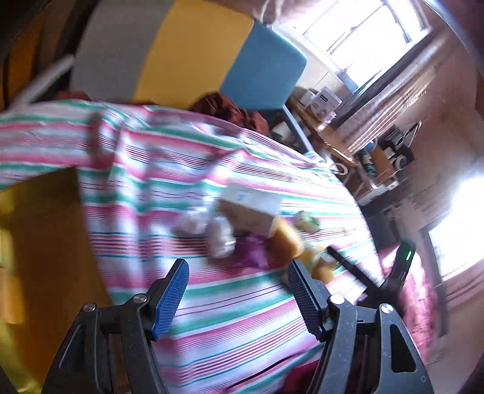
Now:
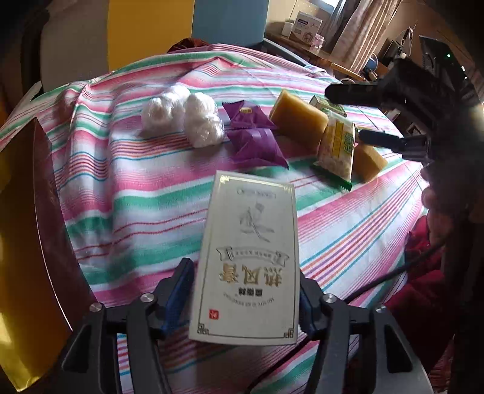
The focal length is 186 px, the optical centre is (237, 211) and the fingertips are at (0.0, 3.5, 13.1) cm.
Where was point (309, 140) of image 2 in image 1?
[284, 259]
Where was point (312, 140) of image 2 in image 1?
[286, 259]
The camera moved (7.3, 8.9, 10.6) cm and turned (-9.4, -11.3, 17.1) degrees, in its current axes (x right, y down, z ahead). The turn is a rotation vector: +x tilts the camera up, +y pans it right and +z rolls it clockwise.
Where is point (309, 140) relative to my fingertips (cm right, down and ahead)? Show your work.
In image 1: (284, 259)
Lens distortion: too large to triangulate
Depth: about 22.0 cm
Right of the camera: about 9.5 cm
Down from the camera: about -9.4 cm
Offset = (right, down, depth) - fingertips = (9.5, -9.4, 22.0) - (0.0, 3.5, 13.1) = (9.5, -12.9, 8.9) cm
Between the fingers? no
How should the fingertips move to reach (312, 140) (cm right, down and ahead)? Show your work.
In image 1: (286, 259)
Lens distortion: too large to triangulate
Depth: about 21.8 cm
Right of the camera: about 9.7 cm
Down from the camera: about -9.3 cm
Offset = (right, down, depth) - fingertips = (9.7, -9.3, 21.8) - (0.0, 3.5, 13.1) = (9.7, -12.8, 8.7) cm
Between the fingers? no
